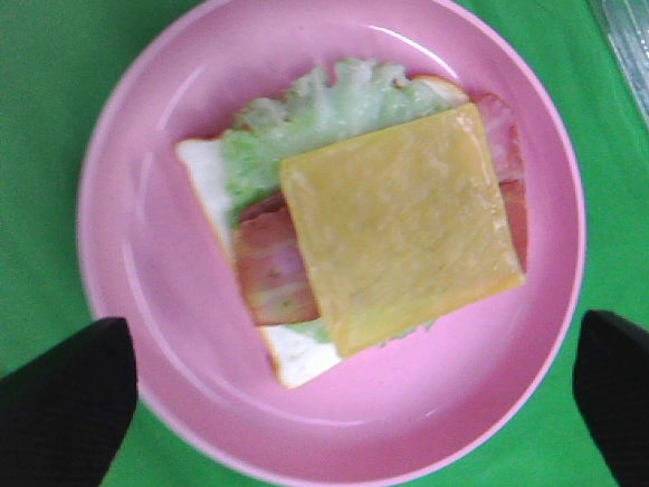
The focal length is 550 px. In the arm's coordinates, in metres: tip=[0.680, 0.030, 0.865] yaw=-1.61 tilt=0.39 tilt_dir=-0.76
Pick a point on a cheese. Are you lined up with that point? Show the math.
Cheese: pixel (397, 221)
Spot straight below the gripper: (285, 272)
Gap right in the image: about 0.043 m
Gap up in the image: about 0.020 m
Image right, in the arm's axes = (cos(yaw), sin(yaw)) = (cos(-1.61), sin(-1.61)) = (-0.039, -0.999)
Image up, in the arm's axes = (-sin(yaw), cos(yaw)) = (0.999, -0.039)
Move = gap right * image right + gap up * image up = 0.043 * (-0.039, -0.999) + 0.020 * (0.999, -0.039) = (0.018, -0.044) m
New position = tip + move = (0.680, 0.030) + (0.018, -0.044) = (0.698, -0.014) m
Length of the move = sqrt(0.018^2 + (-0.044)^2) = 0.048 m
Lined up (within 0.02 m)? 0.048 >= 0.02, so no
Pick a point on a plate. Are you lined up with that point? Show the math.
Plate: pixel (124, 188)
Spot straight below the gripper: (285, 272)
Gap right in the image: about -0.058 m
Gap up in the image: about 0.032 m
Image right, in the arm's axes = (cos(yaw), sin(yaw)) = (cos(-1.61), sin(-1.61)) = (-0.039, -0.999)
Image up, in the arm's axes = (-sin(yaw), cos(yaw)) = (0.999, -0.039)
Move = gap right * image right + gap up * image up = -0.058 * (-0.039, -0.999) + 0.032 * (0.999, -0.039) = (0.034, 0.057) m
New position = tip + move = (0.680, 0.030) + (0.034, 0.057) = (0.714, 0.087) m
Length of the move = sqrt(0.034^2 + 0.057^2) = 0.066 m
Lined up (within 0.02 m)? 0.066 >= 0.02, so no
